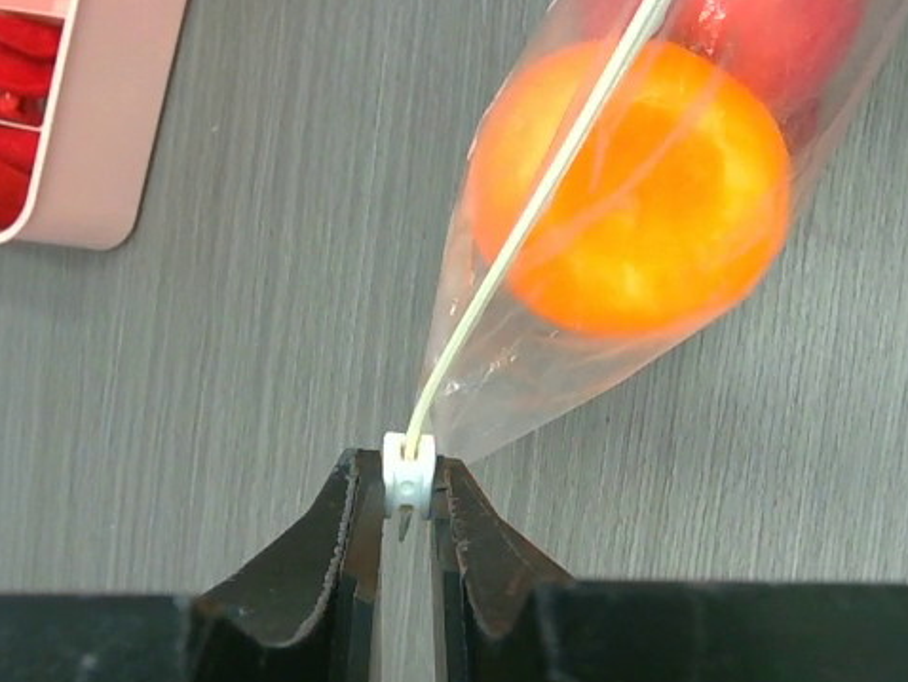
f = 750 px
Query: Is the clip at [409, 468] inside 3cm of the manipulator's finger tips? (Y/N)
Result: Y.
